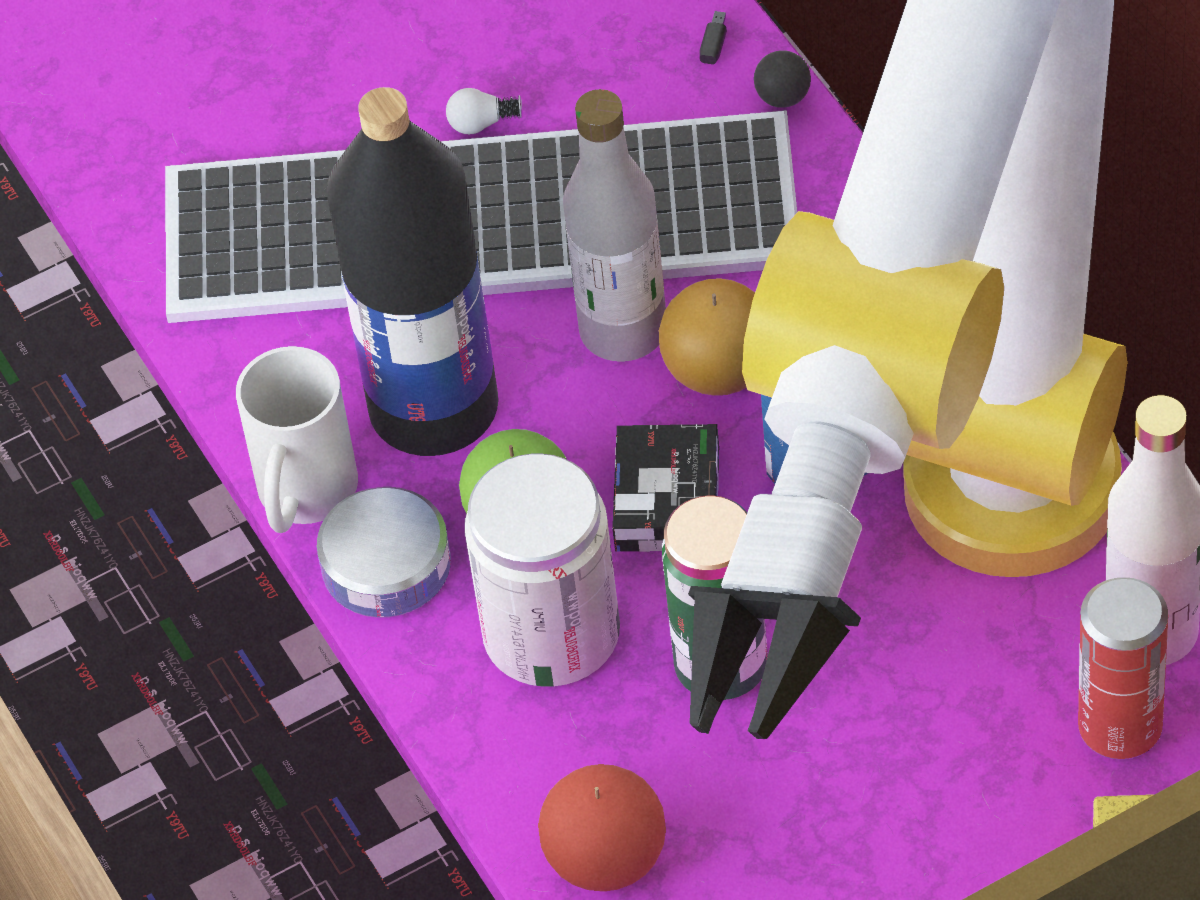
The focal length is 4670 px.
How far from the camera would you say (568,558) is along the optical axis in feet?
9.462

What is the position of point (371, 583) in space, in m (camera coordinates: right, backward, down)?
(-0.147, -3.006, 0.086)

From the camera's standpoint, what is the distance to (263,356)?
303.1 cm

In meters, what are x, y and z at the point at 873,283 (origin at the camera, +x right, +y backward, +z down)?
(0.151, -2.585, -0.092)

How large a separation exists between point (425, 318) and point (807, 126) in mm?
392

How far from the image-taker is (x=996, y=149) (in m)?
2.597

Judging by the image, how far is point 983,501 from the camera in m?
3.003

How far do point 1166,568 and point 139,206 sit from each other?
80.2 centimetres

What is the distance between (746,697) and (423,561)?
8.95 inches

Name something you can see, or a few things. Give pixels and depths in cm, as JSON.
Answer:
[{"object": "ball", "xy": [782, 79], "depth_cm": 322.7}, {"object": "bottle", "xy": [612, 237], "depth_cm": 303.0}]

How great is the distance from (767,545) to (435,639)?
1.635 ft

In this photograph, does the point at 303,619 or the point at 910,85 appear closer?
the point at 910,85

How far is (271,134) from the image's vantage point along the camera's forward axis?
327.7 cm

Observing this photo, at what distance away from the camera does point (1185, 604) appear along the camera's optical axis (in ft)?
9.583

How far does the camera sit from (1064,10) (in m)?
2.684

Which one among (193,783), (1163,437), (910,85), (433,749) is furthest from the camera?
(193,783)

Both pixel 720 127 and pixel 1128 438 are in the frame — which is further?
pixel 1128 438

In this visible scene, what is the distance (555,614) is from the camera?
2.919m
